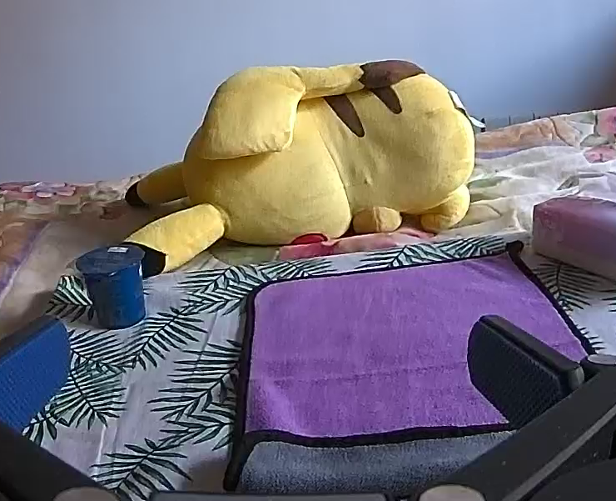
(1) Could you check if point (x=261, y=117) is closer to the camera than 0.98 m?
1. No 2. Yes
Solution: 2
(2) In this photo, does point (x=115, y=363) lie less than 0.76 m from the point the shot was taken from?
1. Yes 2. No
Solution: 1
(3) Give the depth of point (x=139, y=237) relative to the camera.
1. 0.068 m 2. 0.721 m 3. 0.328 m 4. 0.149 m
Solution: 2
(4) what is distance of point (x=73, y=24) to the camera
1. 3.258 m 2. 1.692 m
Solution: 2
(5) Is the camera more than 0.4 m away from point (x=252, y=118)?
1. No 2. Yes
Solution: 2
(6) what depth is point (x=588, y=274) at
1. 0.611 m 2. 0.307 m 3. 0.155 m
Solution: 1
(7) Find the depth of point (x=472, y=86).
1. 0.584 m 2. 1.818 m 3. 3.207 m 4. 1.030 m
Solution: 2
